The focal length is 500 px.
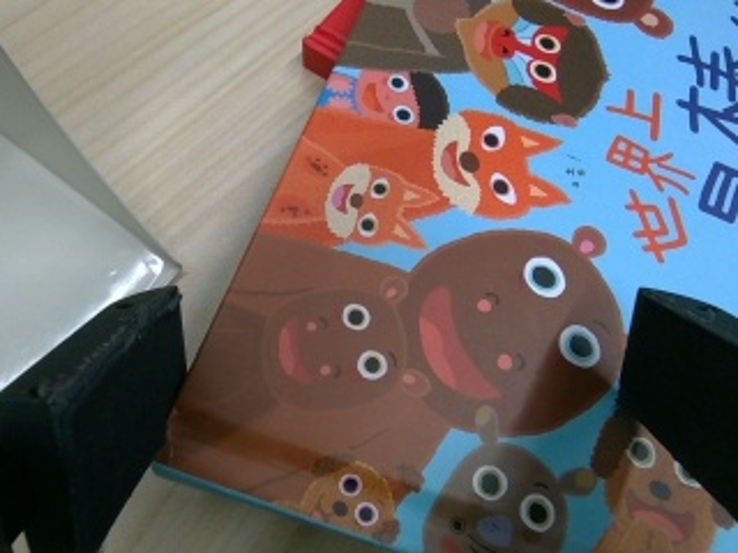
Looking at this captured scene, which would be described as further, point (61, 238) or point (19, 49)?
point (19, 49)

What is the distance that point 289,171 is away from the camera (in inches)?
3.96

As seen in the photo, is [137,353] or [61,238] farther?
[61,238]

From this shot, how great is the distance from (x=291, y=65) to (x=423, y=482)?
136 mm

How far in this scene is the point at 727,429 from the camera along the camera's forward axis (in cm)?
7.0

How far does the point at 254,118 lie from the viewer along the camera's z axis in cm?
15.5

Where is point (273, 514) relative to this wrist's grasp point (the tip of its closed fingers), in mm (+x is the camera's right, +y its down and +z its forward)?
(-30, 48, 2)

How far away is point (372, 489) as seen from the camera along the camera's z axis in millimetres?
83

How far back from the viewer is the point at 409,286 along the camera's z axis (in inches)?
3.73

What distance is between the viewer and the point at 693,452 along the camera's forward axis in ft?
0.251

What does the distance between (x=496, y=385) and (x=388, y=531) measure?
0.101 feet

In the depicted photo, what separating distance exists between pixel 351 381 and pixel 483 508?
1.19 inches

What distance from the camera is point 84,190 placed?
12.9cm

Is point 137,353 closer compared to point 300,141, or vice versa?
point 137,353

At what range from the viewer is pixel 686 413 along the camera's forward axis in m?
0.077

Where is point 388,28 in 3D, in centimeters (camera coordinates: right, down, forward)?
(0.5, -6.1, 12.3)

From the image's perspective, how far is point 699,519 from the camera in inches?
3.41

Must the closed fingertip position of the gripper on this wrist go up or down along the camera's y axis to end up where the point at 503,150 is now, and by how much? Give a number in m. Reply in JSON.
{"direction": "up", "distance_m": 0.035}

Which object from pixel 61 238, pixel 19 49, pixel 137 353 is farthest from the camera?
pixel 19 49

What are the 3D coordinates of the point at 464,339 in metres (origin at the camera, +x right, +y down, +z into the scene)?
(0.018, 0.012, 0.093)

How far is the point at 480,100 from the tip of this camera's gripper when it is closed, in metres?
0.052

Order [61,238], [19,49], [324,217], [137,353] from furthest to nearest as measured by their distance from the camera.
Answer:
1. [19,49]
2. [61,238]
3. [324,217]
4. [137,353]

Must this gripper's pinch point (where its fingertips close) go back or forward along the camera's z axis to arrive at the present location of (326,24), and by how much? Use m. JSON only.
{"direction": "forward", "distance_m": 0.046}

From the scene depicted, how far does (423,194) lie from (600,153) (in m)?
0.045

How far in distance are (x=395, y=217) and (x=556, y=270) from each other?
0.034 meters

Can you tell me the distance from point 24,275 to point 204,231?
0.046 meters

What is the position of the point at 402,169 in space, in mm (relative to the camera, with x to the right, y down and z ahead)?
(7, -22, 104)
